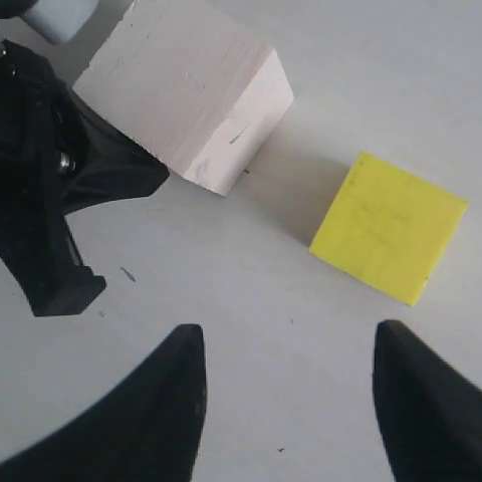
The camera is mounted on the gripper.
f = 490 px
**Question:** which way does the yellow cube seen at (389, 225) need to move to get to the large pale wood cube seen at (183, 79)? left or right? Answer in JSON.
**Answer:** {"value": "left"}

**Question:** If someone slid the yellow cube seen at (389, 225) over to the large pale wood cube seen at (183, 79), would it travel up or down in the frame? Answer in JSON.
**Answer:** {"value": "up"}

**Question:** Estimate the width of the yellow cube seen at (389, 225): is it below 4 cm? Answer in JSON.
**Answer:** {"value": false}

